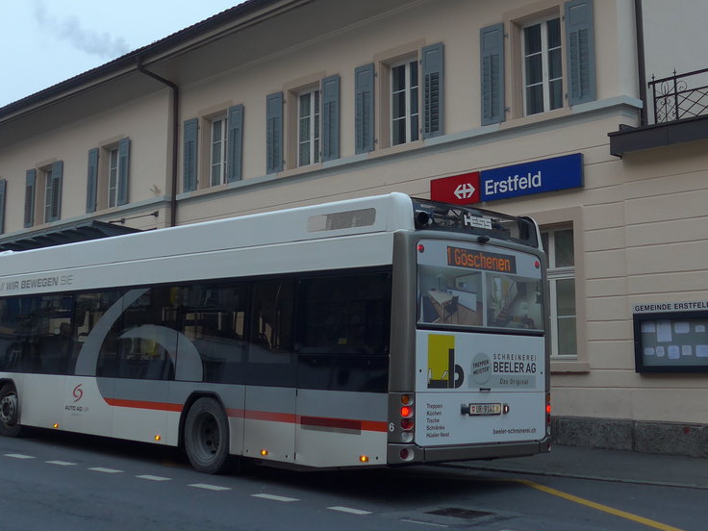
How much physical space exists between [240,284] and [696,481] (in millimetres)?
5690

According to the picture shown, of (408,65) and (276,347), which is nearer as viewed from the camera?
(276,347)

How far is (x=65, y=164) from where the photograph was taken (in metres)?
27.6

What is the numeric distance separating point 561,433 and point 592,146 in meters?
4.29

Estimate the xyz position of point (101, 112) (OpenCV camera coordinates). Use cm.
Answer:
(-663, -402, 2636)

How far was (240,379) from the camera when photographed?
11961mm

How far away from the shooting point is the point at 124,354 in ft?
45.8

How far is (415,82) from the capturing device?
18355 mm

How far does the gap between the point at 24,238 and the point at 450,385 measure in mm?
18566

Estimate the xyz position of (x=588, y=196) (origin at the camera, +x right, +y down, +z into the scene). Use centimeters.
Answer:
(351, -103, 1511)

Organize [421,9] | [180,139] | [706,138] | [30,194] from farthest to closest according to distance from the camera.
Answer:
[30,194] > [180,139] > [421,9] > [706,138]

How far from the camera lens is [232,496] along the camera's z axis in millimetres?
10642

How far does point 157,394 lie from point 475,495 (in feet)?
15.0

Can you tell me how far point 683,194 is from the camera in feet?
45.9

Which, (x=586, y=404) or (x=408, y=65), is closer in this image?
(x=586, y=404)

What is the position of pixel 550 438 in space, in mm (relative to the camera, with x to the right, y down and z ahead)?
(2210, 1934, 11522)

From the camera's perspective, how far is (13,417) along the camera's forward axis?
1647 cm

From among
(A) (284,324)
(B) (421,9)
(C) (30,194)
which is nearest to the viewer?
(A) (284,324)

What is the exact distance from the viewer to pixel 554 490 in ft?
36.9

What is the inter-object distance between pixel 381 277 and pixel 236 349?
256cm

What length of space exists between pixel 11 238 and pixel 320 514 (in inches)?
866

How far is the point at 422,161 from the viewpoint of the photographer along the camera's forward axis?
57.7 ft
